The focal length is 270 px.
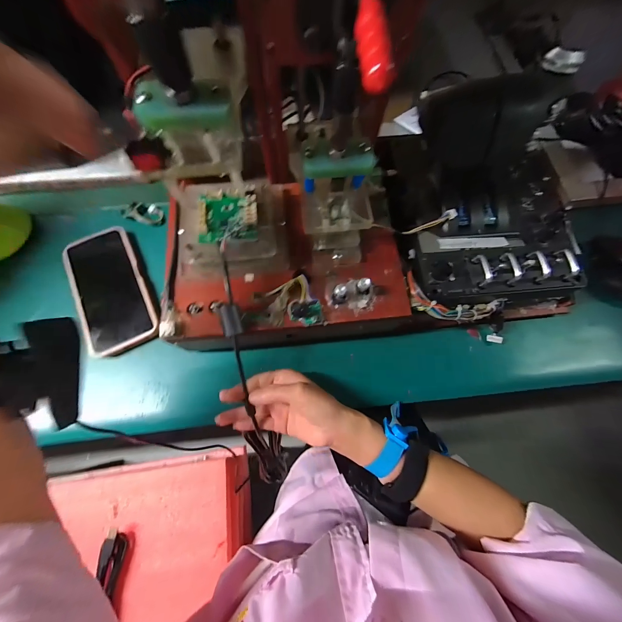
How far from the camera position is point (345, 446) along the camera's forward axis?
0.883 feet

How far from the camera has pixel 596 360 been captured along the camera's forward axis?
349 millimetres

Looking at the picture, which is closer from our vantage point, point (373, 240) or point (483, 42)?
point (373, 240)

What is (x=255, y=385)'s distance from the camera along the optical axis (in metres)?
0.29

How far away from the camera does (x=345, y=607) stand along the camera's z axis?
0.19 meters

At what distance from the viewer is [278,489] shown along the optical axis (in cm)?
51.5

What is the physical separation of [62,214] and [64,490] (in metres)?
0.43

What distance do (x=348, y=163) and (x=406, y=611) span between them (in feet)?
1.08

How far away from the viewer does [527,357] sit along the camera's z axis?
35.6 centimetres

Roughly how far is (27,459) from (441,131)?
455 millimetres

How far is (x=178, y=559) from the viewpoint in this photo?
39.9cm

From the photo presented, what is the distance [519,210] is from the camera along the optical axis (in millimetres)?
324

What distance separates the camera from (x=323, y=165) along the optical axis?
0.23 meters

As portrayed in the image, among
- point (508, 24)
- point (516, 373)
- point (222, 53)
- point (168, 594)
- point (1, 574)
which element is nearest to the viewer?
point (1, 574)

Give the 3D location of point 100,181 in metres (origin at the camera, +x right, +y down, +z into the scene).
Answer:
(-0.319, -0.196, 0.413)

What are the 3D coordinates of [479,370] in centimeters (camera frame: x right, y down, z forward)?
(21.3, 7.5, 34.4)

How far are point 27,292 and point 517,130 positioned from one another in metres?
0.63

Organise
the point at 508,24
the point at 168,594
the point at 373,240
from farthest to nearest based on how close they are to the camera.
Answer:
the point at 508,24, the point at 168,594, the point at 373,240

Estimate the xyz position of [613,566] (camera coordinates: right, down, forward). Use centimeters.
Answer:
(22.4, 19.0, 20.2)

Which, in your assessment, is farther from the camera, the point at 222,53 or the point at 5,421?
the point at 222,53

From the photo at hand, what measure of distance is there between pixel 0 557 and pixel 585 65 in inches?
44.53

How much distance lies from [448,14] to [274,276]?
0.69m

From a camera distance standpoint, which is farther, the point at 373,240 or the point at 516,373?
the point at 516,373
